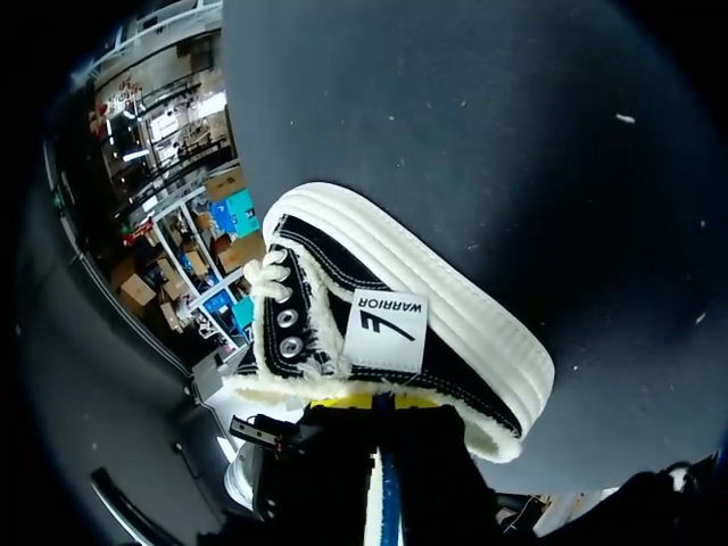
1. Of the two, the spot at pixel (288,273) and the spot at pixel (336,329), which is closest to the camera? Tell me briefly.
The spot at pixel (336,329).
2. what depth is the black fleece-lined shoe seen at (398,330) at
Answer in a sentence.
That's 3.8 inches.
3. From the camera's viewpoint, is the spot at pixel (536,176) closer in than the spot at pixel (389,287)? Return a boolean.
True
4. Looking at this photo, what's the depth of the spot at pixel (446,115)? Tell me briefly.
About 2.9 inches from the camera.
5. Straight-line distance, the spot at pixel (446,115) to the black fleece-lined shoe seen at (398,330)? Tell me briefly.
~3.6 inches
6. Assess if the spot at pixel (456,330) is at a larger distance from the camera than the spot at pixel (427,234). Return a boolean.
False
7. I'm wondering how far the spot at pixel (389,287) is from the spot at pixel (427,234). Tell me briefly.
About 1.5 inches, straight-line.
